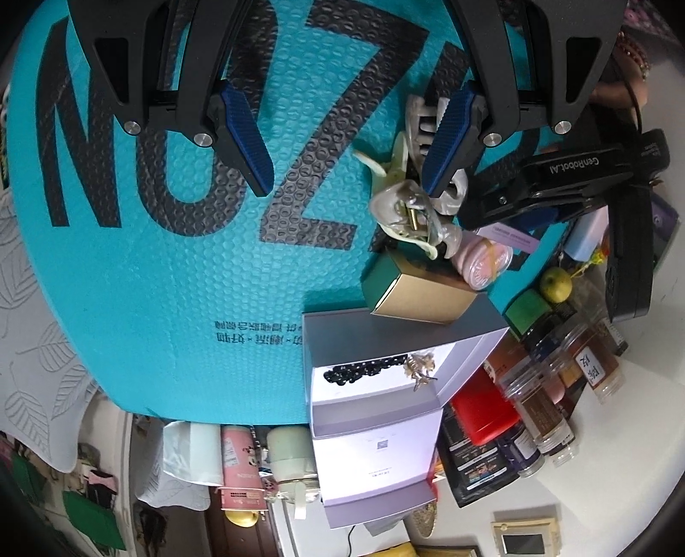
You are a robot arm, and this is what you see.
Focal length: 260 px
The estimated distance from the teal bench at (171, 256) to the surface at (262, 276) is 7.7 cm.
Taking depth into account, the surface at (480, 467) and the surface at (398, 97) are 59.1 cm apart.
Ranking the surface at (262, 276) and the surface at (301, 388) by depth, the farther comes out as the surface at (301, 388).
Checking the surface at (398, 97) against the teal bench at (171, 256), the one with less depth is the surface at (398, 97).
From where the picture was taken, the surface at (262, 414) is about 35.8 cm away.
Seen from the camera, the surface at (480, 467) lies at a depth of 35.2 cm.
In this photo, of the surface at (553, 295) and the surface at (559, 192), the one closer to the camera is the surface at (559, 192).
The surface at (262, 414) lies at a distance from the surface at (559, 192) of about 45.2 cm.
